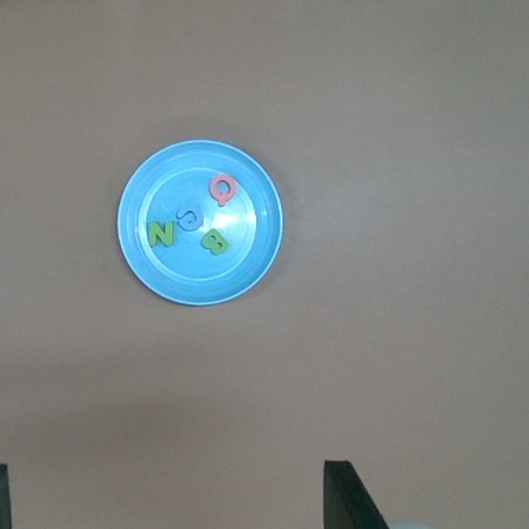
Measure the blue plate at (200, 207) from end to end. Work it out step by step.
Physical size ≈ 19.8 cm
Opposite edges: (200, 141), (200, 305)
Size in pixels = 305 - 141 = 164 px
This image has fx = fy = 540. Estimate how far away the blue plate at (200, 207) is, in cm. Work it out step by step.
Distance from the camera = focal length · physical size / size in pixels = 540 · 19.8 / 164 = 65.2 cm
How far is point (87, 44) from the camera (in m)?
0.667
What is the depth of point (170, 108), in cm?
66.3
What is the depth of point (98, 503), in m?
0.667
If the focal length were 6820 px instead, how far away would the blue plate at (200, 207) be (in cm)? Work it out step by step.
Distance from the camera = focal length · physical size / size in pixels = 6820 · 19.8 / 164 = 823.4 cm
